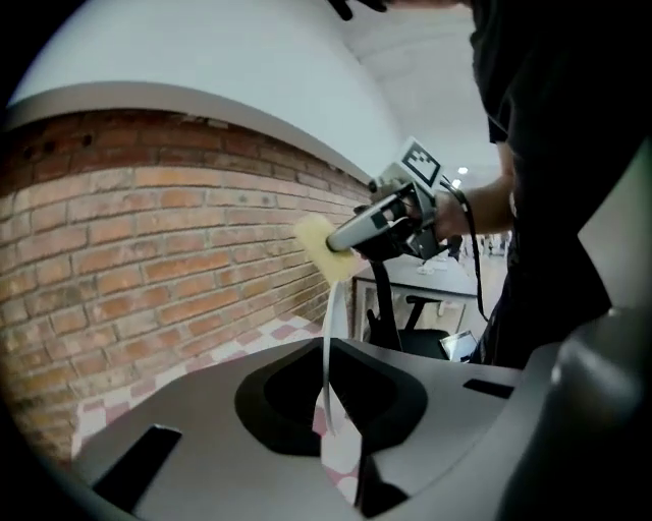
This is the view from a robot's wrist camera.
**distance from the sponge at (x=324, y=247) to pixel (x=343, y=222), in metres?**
0.786 metres

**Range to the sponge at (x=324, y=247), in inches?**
7.3 inches

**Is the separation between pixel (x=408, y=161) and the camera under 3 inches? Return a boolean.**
False

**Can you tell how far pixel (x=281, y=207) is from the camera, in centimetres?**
55.6 centimetres

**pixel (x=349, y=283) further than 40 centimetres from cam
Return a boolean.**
True

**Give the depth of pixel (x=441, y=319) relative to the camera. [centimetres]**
155.1 centimetres

